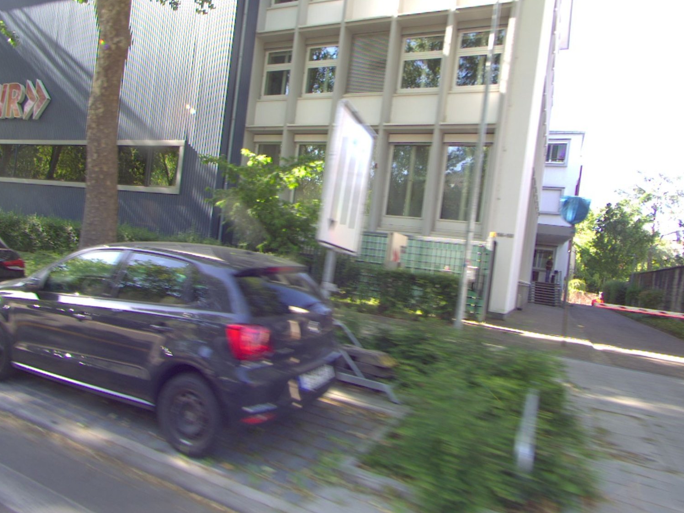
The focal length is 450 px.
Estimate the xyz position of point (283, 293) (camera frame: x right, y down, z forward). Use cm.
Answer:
(-47, 29, 362)

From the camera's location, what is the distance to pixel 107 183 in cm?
856

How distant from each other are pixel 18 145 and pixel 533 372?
966 inches

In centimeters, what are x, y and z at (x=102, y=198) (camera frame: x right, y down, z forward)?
(-451, -105, 852)

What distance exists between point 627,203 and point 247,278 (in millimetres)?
52260

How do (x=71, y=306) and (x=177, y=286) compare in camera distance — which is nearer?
(x=177, y=286)

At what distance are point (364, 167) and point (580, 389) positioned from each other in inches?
159

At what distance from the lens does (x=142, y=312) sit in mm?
3435

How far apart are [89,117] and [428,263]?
9814mm

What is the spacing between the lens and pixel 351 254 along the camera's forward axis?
6.03m

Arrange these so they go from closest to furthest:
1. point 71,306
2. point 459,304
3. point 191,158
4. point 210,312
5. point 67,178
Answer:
point 210,312, point 71,306, point 459,304, point 191,158, point 67,178

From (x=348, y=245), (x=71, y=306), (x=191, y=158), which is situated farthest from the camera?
(x=191, y=158)

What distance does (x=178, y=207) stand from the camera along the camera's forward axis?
16.7 meters

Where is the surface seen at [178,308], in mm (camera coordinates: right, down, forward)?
(-1234, 379, 3384)

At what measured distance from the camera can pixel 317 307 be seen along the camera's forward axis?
3873 mm

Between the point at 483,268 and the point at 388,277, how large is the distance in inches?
141

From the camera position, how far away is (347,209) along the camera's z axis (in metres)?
5.70

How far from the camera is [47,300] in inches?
155

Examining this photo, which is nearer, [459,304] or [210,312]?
[210,312]

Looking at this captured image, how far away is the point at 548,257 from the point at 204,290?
3801 cm

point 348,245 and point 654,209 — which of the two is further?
point 654,209

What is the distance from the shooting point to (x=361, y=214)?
6.10m

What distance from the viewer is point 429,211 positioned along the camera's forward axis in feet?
46.1
